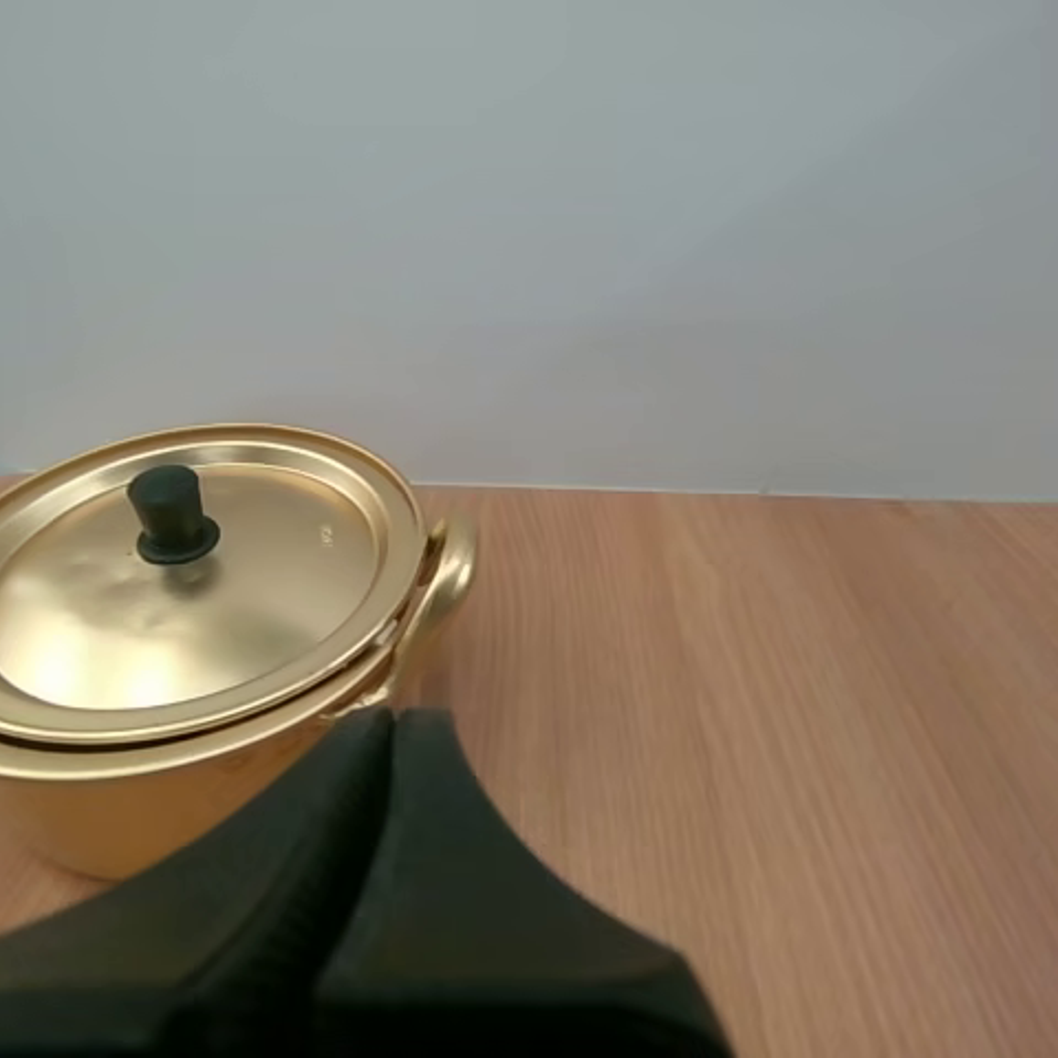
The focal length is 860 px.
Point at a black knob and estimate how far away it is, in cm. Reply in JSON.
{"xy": [179, 534], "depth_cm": 27.5}
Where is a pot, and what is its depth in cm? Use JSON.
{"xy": [131, 640], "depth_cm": 25.0}
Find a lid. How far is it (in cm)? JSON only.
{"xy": [170, 583], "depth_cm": 27.0}
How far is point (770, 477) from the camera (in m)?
0.485
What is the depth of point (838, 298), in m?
0.432
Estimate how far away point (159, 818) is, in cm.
23.6
